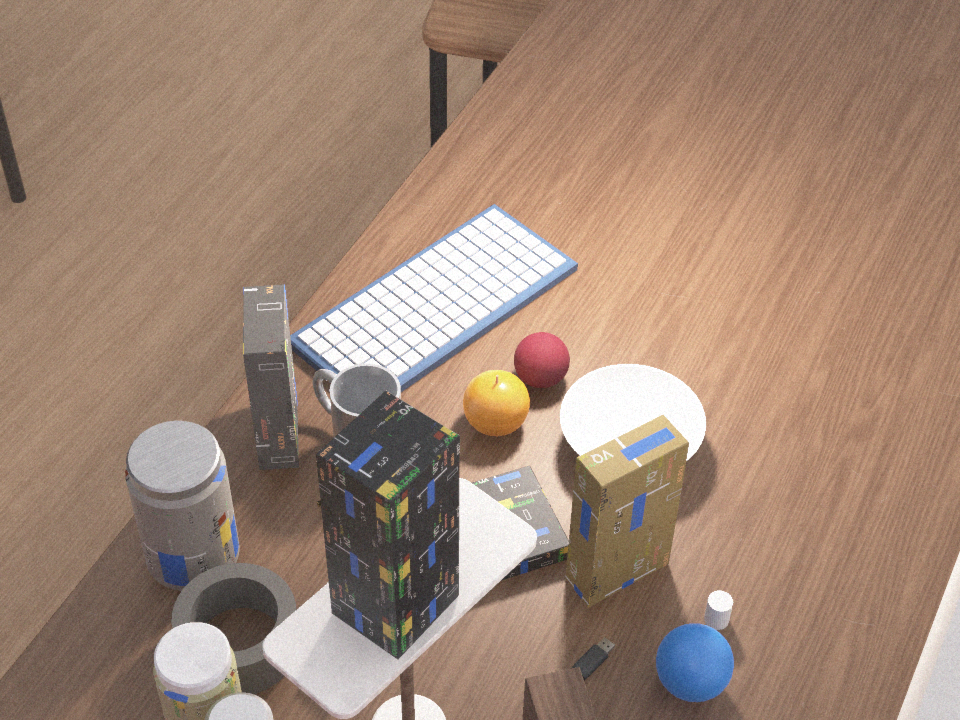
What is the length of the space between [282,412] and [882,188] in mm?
773

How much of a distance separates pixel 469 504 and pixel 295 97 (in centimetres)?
200.8

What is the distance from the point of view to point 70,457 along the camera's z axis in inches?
100.41

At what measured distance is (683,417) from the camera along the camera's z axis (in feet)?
5.245

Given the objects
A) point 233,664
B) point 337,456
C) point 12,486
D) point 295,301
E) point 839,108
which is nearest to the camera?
point 337,456

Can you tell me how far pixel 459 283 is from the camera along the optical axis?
1723mm

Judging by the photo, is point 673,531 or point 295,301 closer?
point 673,531

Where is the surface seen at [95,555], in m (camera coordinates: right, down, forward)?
(-0.575, 0.293, 2.426)

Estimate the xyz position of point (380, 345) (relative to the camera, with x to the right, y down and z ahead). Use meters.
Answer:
(-0.102, -0.015, 1.662)

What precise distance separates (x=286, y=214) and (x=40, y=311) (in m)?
0.470

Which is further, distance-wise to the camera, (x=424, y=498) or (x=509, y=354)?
(x=509, y=354)

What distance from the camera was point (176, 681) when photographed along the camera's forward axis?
124.8 cm

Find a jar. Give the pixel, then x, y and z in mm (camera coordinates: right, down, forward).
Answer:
(194, 670), at (-221, 240, 1254)

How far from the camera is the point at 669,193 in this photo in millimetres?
1848

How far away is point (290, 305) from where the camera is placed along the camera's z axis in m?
2.779

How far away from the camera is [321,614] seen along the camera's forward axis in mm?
1209

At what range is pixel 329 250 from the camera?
2.871m

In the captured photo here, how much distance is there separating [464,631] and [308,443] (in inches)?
10.45
